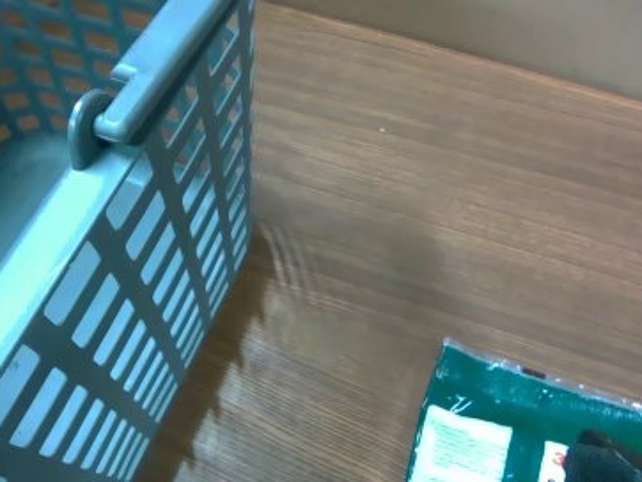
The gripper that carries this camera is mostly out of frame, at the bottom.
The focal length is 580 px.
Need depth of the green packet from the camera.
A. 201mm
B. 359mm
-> B
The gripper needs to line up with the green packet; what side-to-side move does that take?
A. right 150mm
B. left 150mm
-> A
